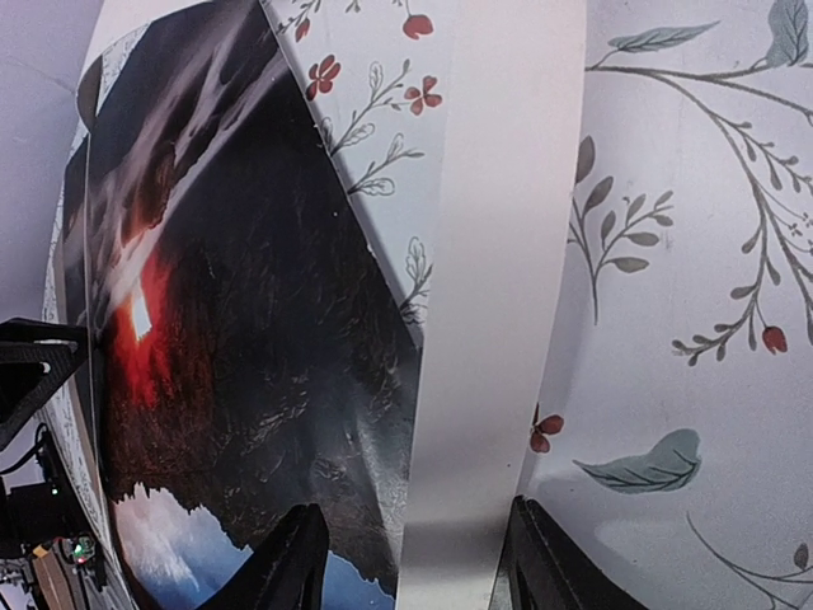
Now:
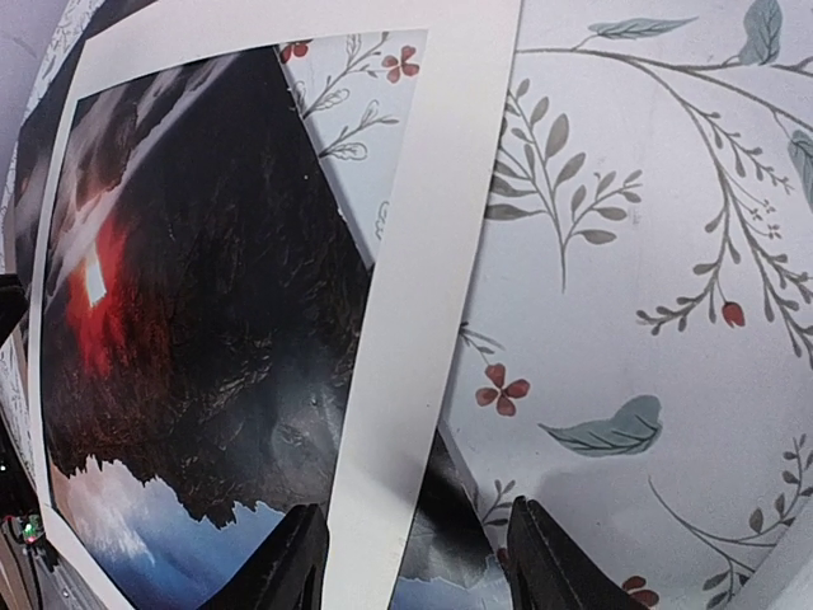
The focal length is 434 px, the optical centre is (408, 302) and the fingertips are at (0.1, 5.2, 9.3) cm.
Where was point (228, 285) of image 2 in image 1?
[265, 321]
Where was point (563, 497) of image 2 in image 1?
[598, 534]
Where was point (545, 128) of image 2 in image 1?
[571, 154]
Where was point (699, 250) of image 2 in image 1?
[736, 273]
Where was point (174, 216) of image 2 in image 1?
[213, 254]
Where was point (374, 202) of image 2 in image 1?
[403, 238]
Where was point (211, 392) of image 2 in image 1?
[252, 425]
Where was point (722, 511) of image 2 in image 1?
[764, 547]
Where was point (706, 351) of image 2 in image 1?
[747, 380]
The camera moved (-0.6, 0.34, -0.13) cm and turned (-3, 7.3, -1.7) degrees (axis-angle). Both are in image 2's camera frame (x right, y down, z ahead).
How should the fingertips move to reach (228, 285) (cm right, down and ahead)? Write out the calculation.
Match in image 1: (265, 321)
Lens distortion: too large to triangulate
Depth by eye ~ 13.5 cm
Right of the camera ~ -6.0 cm
Down from the camera ~ -0.6 cm
From the fingertips = (right, down, depth) - fingertips = (-6.0, -0.6, 13.5) - (0.1, 5.2, 9.3) = (-6.1, -5.8, 4.2) cm
Between the fingers? no
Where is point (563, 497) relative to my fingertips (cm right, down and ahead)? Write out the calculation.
Match in image 1: (598, 534)
Lens distortion: too large to triangulate
Depth by eye ~ 9.3 cm
Right of the camera ~ 3.7 cm
Down from the camera ~ 4.7 cm
From the fingertips = (right, down, depth) - fingertips = (3.7, 4.7, 9.3) - (0.1, 5.2, 9.3) = (3.6, -0.5, 0.0) cm
Between the fingers? maybe
